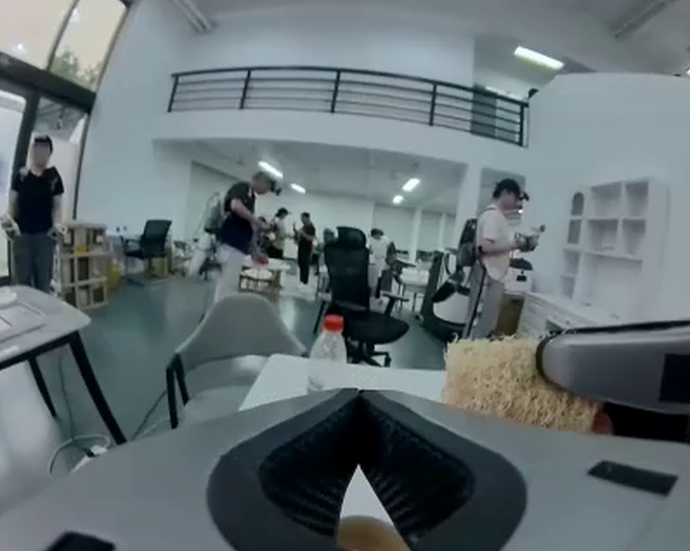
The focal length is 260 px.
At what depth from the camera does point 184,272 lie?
4.47m

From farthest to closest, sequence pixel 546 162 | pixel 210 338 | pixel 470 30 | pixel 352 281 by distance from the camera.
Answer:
pixel 470 30 → pixel 546 162 → pixel 352 281 → pixel 210 338

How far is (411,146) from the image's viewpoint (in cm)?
350.3

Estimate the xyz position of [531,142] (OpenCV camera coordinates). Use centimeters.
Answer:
(285.4, -201.1, 317.3)

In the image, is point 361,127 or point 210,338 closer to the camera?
point 210,338

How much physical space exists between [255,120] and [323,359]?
418.7 centimetres

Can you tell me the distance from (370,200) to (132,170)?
4.69 metres

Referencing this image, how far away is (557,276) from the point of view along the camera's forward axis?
236.7 centimetres

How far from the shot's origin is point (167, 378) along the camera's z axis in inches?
29.72

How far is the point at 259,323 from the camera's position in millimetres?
1071

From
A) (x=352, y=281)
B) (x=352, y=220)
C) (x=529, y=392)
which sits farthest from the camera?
(x=352, y=220)

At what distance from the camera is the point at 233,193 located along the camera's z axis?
6.433 ft

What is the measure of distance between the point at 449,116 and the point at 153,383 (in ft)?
15.71

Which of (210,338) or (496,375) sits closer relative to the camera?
(496,375)

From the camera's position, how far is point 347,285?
201.0 cm

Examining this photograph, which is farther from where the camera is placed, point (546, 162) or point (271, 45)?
point (271, 45)

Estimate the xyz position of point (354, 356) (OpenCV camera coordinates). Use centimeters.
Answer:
(7.2, 63.4, 200.5)

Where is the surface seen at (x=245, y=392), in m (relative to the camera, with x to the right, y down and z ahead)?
(-0.403, 0.477, 0.985)

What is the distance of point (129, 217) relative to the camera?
11.235ft

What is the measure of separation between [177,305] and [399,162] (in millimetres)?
3823

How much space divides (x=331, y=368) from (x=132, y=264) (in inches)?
175.17

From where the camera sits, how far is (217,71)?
3402 millimetres

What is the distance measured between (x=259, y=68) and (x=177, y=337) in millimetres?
4070
